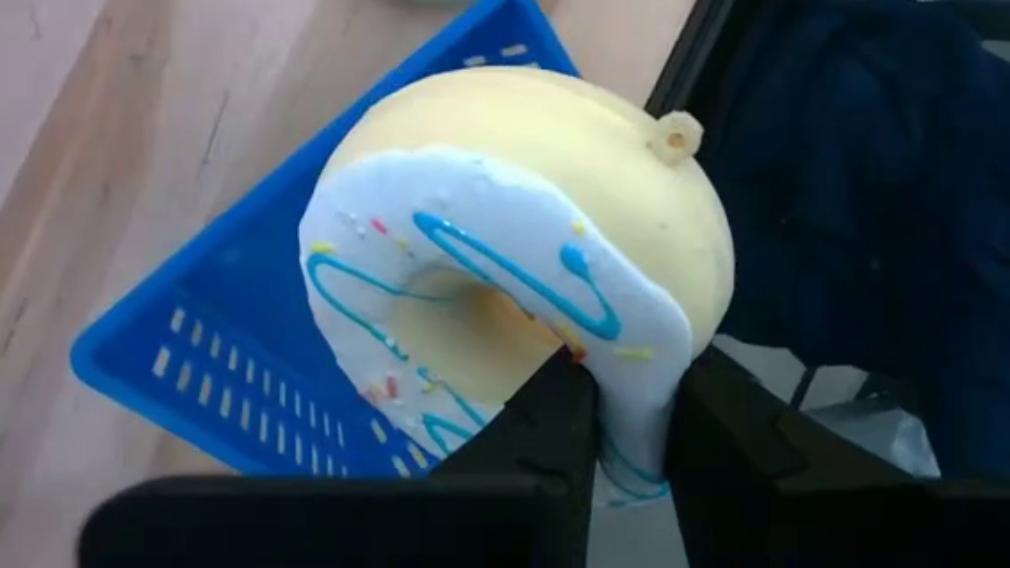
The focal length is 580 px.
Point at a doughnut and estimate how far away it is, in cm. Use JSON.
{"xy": [517, 237], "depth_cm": 7.6}
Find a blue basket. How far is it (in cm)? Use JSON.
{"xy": [207, 353], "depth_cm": 17.4}
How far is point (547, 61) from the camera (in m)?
0.179
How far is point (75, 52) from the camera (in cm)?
16.0
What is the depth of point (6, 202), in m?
0.160
